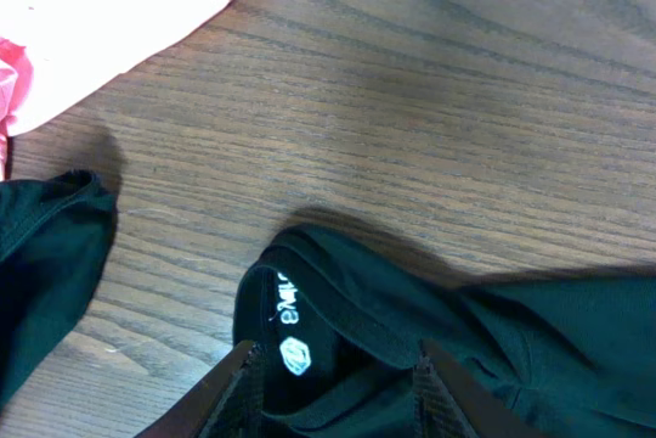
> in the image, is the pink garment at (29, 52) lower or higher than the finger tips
higher
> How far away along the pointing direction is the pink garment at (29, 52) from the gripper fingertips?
161 mm
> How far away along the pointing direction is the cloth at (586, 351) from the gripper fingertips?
80 mm
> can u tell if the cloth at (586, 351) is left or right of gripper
right
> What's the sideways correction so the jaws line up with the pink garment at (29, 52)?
164 mm left
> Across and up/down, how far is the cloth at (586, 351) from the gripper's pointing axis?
133 mm right / 77 mm down
